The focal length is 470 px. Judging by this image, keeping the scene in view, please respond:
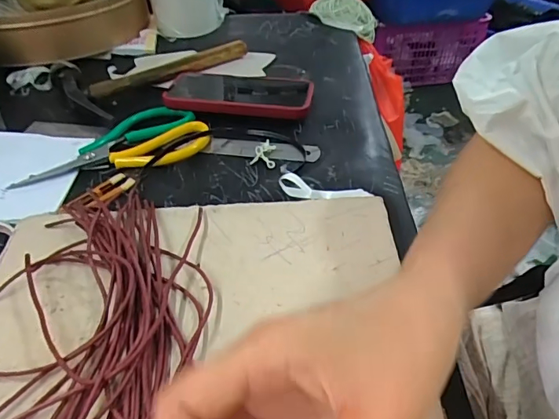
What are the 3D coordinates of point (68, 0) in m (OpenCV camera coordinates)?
(-0.272, -0.270, 0.614)

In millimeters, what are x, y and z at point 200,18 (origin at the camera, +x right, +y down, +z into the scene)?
(-124, -302, 744)

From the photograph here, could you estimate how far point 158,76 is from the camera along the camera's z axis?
0.582 metres

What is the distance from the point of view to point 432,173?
1696mm

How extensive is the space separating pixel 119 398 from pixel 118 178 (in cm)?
24.8

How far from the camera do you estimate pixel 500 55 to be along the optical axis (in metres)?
0.323

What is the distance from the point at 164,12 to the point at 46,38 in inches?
7.21

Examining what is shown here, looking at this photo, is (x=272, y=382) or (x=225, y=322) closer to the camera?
(x=272, y=382)

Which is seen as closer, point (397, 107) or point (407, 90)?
point (397, 107)

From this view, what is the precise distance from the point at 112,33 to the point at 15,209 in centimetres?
33.1

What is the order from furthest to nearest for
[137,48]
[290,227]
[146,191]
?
[137,48] > [146,191] > [290,227]

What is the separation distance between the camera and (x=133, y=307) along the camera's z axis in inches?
11.99

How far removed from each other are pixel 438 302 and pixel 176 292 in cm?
19.6

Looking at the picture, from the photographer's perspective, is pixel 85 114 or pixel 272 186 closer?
pixel 272 186

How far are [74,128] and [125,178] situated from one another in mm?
123

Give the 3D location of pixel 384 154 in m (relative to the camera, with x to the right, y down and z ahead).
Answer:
(0.109, -0.056, 0.478)

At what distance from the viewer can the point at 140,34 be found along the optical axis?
0.686 m

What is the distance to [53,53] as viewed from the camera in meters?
0.634

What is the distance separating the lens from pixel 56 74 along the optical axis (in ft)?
1.905

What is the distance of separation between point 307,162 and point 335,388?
33.0cm

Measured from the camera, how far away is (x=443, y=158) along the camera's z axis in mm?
1770

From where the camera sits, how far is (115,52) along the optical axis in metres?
0.669

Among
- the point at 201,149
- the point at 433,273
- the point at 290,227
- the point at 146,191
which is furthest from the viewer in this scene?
the point at 201,149
